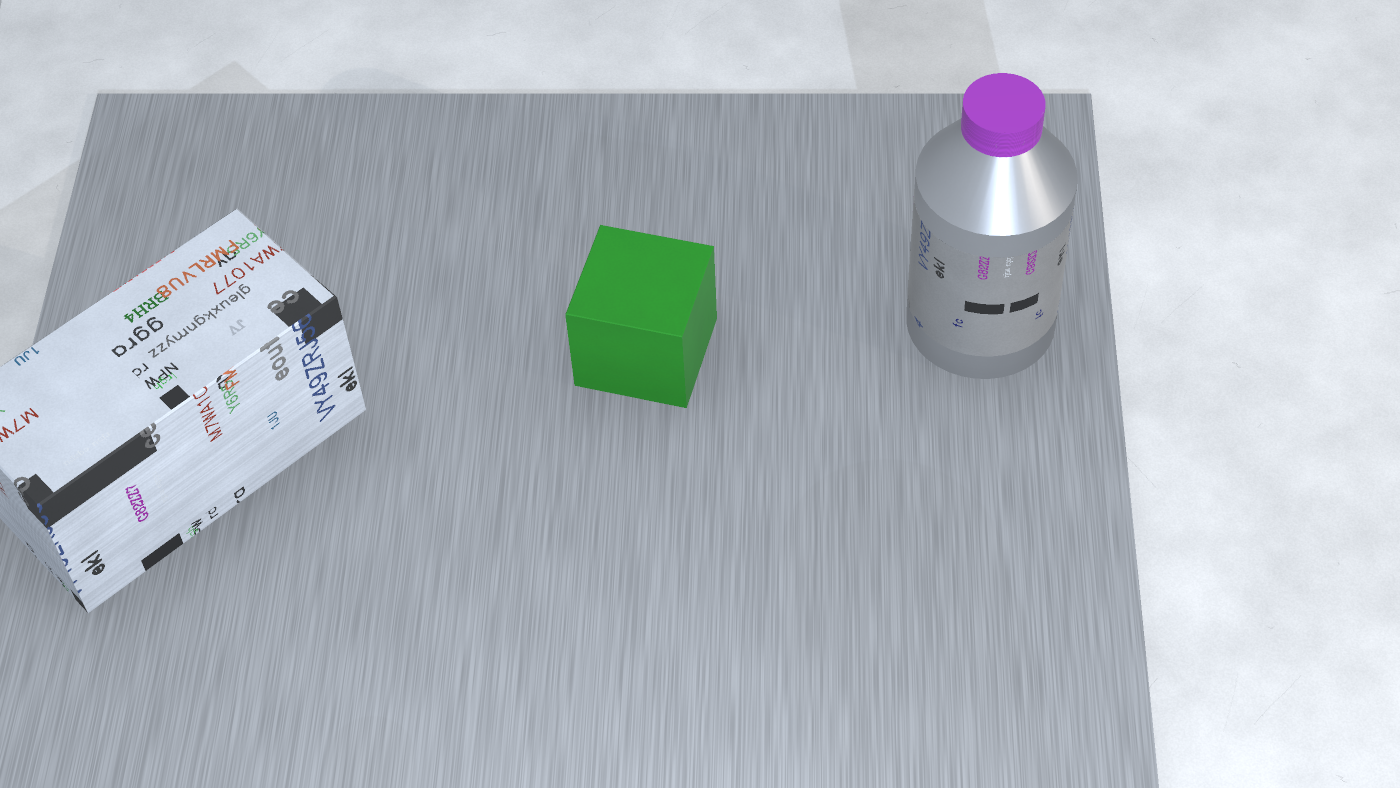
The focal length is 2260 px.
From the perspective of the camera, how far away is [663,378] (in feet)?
2.927

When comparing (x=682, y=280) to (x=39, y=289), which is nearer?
(x=682, y=280)

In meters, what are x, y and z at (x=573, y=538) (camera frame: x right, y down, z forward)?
(-0.049, 0.056, 0.870)

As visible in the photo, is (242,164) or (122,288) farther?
(242,164)

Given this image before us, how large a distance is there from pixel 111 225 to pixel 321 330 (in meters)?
0.167

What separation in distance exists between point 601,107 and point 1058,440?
26.1 centimetres

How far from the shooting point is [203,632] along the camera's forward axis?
0.850m

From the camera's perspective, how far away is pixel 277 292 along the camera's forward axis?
852mm

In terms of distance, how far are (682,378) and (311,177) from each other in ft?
0.683

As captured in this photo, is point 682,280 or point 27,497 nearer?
point 27,497

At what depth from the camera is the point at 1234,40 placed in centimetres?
102.0

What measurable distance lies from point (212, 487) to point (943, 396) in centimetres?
28.8

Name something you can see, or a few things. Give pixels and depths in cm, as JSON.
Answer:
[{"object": "cube", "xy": [642, 315], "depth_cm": 87.4}, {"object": "bottle", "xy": [990, 233], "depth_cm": 83.7}]

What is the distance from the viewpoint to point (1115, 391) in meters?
0.903

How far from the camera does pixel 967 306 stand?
0.874 meters

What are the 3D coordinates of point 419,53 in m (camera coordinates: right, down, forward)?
(-0.128, -0.155, 1.032)

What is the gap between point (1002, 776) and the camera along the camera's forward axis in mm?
804

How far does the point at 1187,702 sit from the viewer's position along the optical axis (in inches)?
32.37
